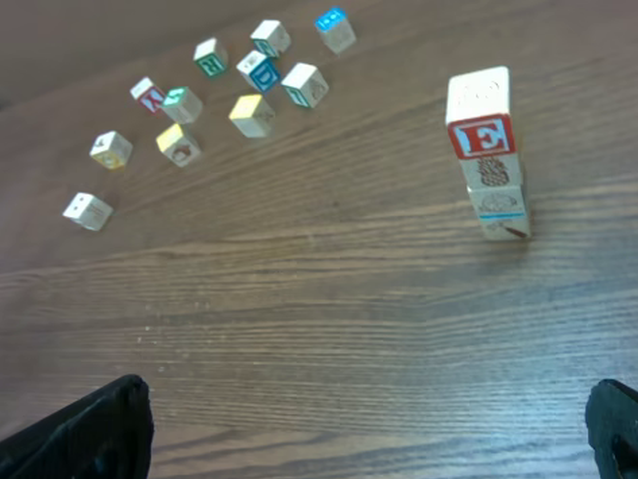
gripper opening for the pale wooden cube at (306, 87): 4 centimeters
